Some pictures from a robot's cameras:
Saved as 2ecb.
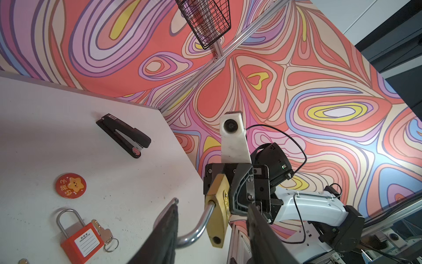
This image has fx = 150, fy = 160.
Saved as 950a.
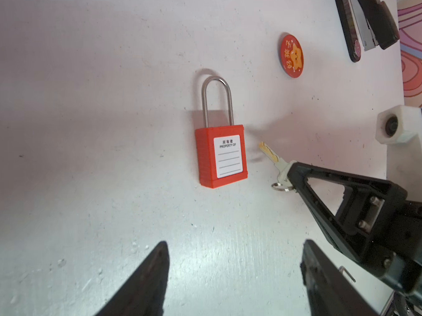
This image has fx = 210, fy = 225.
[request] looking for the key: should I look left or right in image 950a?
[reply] right
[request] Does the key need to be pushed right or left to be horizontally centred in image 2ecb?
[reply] right
